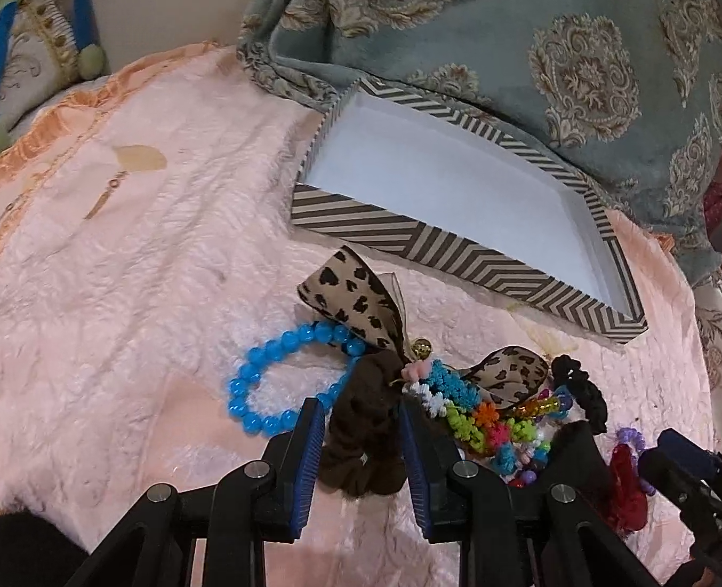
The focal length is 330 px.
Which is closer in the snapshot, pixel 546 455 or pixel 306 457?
pixel 306 457

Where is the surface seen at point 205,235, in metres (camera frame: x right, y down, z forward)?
(-0.087, -0.034, 0.167)

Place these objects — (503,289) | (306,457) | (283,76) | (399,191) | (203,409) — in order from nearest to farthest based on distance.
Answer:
(306,457), (203,409), (503,289), (399,191), (283,76)

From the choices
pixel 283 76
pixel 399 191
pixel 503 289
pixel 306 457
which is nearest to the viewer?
pixel 306 457

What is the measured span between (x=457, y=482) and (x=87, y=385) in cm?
16.4

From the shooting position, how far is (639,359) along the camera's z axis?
0.804 feet

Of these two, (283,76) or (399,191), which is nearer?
(399,191)

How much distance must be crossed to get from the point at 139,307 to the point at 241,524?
5.24 inches

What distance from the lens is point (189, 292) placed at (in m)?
0.147

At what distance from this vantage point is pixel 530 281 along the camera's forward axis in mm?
207

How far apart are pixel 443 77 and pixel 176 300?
0.392m

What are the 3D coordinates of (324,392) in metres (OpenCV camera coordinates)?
(-0.018, 0.047, 0.152)

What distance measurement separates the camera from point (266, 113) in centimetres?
29.1

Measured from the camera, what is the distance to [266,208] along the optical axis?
0.202 metres

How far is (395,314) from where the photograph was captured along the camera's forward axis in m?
0.155

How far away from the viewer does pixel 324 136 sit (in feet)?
0.822

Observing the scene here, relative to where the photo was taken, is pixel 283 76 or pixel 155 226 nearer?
pixel 155 226

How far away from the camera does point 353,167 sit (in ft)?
0.845

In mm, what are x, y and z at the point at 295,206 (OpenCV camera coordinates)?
(-40, -54, 194)

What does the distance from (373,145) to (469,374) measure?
0.225 metres

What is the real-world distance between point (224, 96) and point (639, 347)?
53.2cm

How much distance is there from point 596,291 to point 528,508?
0.300 m

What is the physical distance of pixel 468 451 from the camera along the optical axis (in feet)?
0.461
